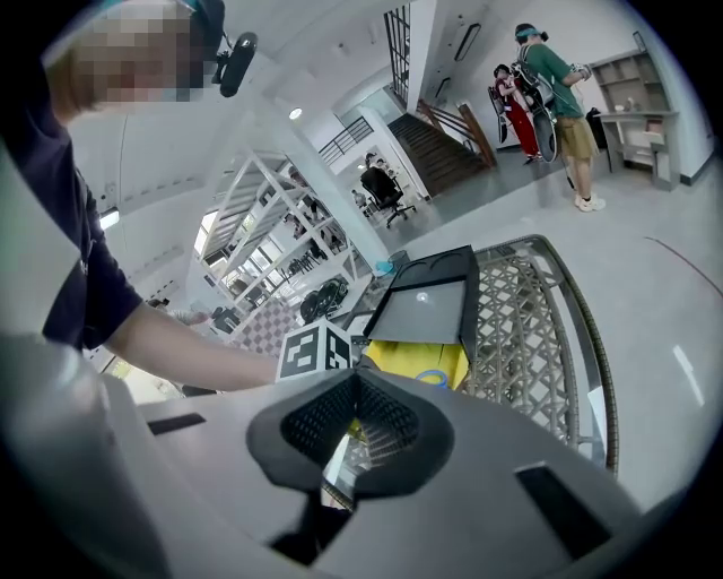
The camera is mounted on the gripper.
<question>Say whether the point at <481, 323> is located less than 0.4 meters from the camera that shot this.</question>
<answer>Yep.</answer>
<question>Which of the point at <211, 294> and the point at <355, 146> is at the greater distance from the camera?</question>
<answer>The point at <355, 146>.</answer>
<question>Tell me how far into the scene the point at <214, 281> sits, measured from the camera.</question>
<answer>2.22 meters.</answer>
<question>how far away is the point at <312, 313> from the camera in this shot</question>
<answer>2.07 meters.</answer>
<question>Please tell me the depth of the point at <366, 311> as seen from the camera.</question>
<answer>0.56 meters.</answer>
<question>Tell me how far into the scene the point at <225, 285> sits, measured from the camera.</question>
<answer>4.99 meters.</answer>
